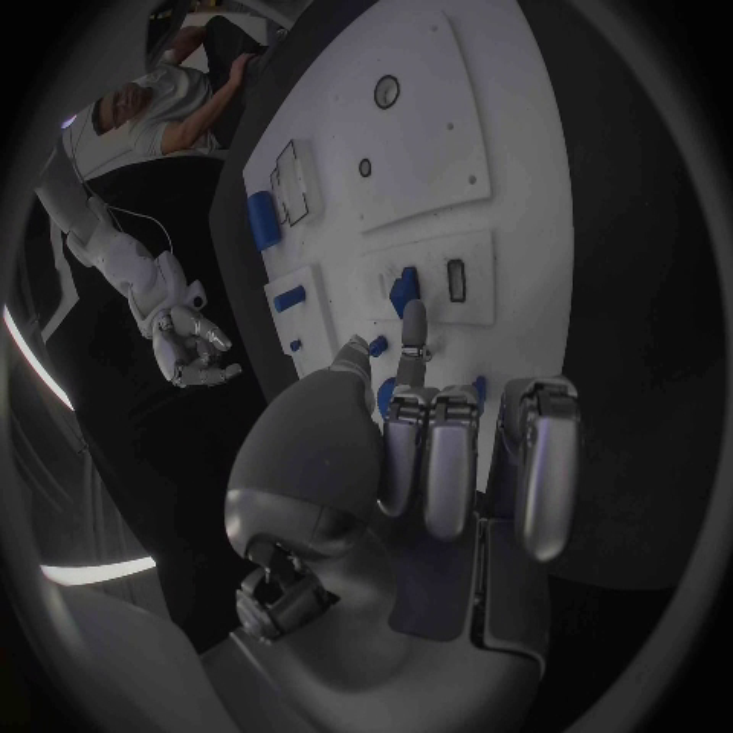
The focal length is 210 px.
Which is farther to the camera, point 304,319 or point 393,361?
point 304,319

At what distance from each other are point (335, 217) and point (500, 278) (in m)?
0.15

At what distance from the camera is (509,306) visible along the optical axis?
120 millimetres

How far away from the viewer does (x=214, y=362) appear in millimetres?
275

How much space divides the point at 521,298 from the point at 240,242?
1.561 ft

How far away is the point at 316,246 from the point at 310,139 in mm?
96

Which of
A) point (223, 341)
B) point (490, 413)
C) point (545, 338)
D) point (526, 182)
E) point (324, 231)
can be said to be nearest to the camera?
point (526, 182)

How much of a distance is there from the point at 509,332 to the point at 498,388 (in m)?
0.04

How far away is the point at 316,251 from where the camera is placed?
21.7 centimetres

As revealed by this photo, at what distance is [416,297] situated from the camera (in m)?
0.15

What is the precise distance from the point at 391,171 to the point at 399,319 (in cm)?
9.7

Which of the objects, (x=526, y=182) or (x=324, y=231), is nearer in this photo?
(x=526, y=182)

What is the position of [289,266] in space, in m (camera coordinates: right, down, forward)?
(-0.112, -0.112, 0.261)

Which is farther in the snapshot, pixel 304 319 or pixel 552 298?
pixel 304 319

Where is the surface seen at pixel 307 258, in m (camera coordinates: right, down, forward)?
(-0.075, -0.105, 0.231)

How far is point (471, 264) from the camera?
11.9 cm

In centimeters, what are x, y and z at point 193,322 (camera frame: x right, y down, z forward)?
(-26.4, -5.3, 23.9)

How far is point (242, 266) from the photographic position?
0.39 metres

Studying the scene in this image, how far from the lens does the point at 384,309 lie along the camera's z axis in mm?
182

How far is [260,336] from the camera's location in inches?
18.16

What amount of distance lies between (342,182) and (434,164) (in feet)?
0.30

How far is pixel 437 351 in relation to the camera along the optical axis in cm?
17.3

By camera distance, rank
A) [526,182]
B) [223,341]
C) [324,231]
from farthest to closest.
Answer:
1. [223,341]
2. [324,231]
3. [526,182]
